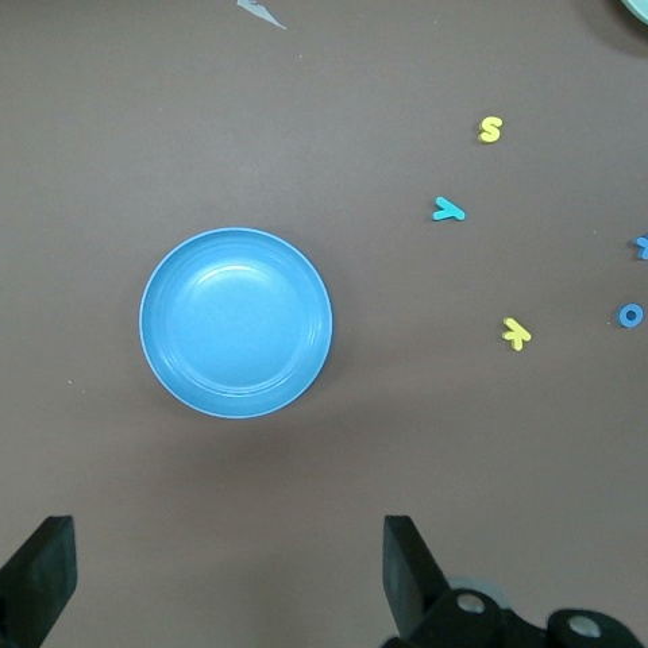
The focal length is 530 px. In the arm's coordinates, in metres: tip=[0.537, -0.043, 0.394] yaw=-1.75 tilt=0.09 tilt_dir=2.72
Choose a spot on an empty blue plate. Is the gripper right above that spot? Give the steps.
Empty blue plate: at (235, 321)
Going straight down, the gripper lands at: (261, 323)
Error right in the picture ≈ -0.028 m
Error up in the picture ≈ 0.001 m
Picture right, in the arm's axes = (cos(yaw), sin(yaw)) = (cos(-1.75), sin(-1.75)) = (-0.178, -0.984)
Picture up, in the arm's axes = (-sin(yaw), cos(yaw)) = (0.984, -0.178)
Move = error right × picture right + error up × picture up = -0.028 × (-0.178, -0.984) + 0.001 × (0.984, -0.178) = (0.006, 0.027) m
Goal = tip + move = (0.537, -0.043) + (0.006, 0.027) = (0.543, -0.016) m
Length of the move = √(0.006² + 0.027²) = 0.028 m
Lined up (within 0.02 m)? 0.028 ≥ 0.02, so no
